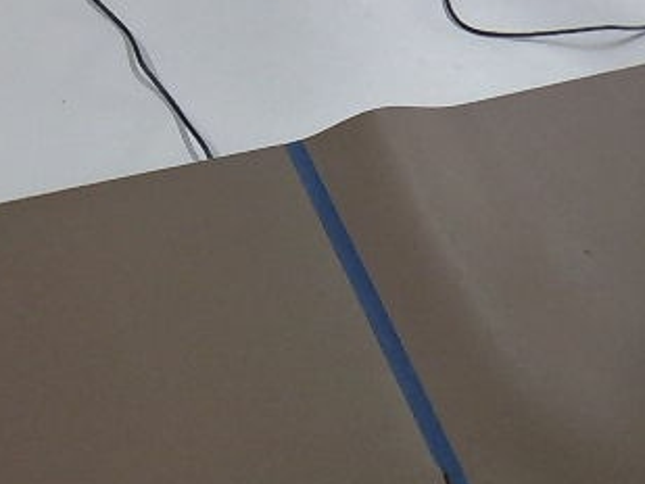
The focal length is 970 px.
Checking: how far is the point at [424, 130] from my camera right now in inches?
Approx. 21.1 inches

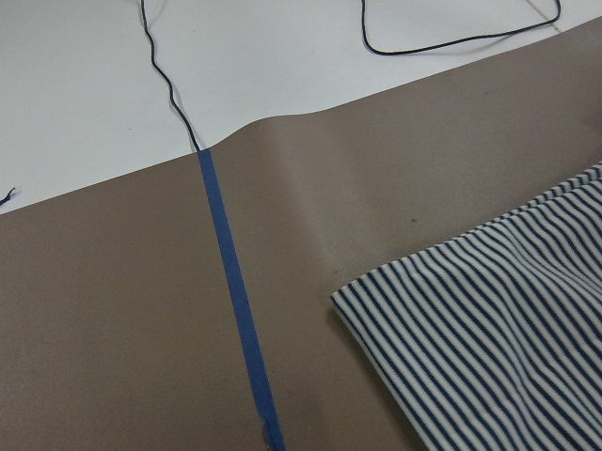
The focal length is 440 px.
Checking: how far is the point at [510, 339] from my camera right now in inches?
Approx. 8.9 inches

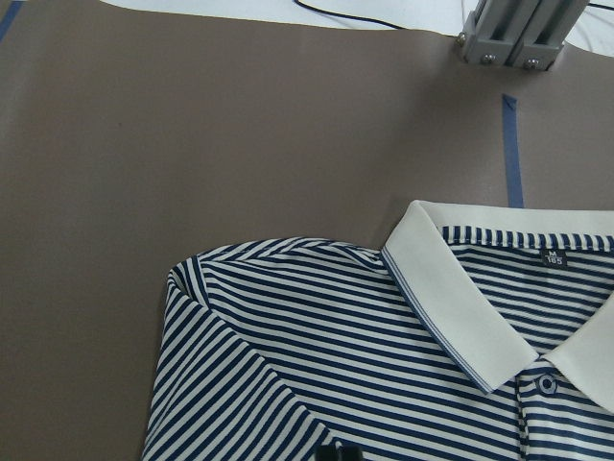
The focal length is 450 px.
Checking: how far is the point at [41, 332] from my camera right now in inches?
Approx. 10.0 inches

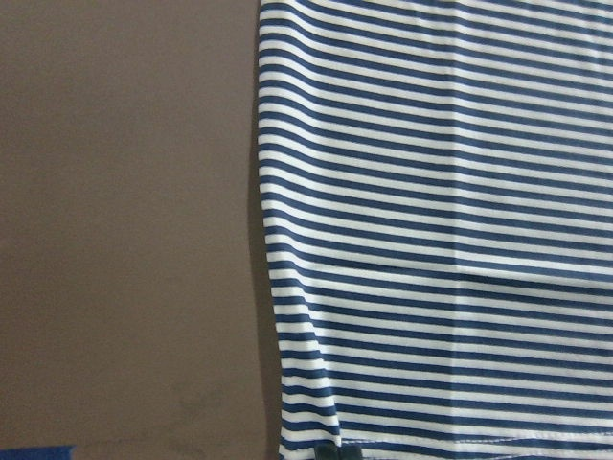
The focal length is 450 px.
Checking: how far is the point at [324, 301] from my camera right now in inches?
Approx. 7.0 inches

